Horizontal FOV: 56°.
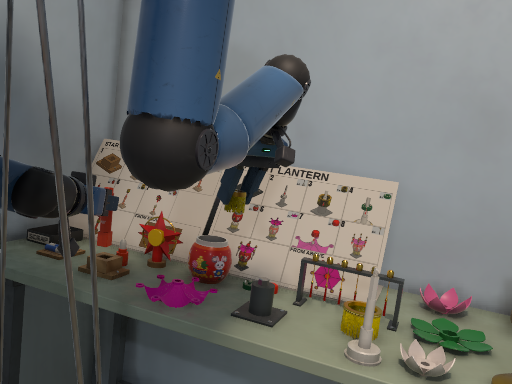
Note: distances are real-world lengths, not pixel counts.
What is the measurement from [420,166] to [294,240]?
0.35 meters

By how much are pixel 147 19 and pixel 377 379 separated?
587 millimetres

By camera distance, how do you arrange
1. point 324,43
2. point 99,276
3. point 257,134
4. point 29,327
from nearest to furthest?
point 257,134
point 99,276
point 324,43
point 29,327

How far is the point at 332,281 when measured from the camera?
105.1 centimetres

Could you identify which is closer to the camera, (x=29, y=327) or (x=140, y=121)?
(x=140, y=121)

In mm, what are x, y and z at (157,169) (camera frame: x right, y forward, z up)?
(-94, 455, 21)

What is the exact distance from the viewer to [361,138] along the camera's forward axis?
3.892ft

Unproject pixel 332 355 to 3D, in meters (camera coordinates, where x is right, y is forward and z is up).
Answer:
(0.124, 0.771, -0.264)

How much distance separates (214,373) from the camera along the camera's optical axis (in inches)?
54.93

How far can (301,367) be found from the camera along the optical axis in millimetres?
755

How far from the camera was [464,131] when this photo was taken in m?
1.10

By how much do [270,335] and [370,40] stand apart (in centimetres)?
74.8

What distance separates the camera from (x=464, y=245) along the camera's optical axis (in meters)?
1.11

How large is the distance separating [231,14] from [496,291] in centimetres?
93.5

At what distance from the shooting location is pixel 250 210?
1180 mm

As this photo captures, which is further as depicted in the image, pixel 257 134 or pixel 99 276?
pixel 99 276

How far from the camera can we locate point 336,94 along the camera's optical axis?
1.20 m

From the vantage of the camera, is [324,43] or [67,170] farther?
[67,170]

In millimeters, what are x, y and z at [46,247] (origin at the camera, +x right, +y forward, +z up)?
(-487, 1109, -129)

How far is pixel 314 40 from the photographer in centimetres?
121.4

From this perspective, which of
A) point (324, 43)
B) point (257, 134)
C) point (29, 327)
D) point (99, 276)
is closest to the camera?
point (257, 134)

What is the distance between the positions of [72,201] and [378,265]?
0.64 meters

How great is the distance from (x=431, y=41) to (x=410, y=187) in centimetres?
34.3
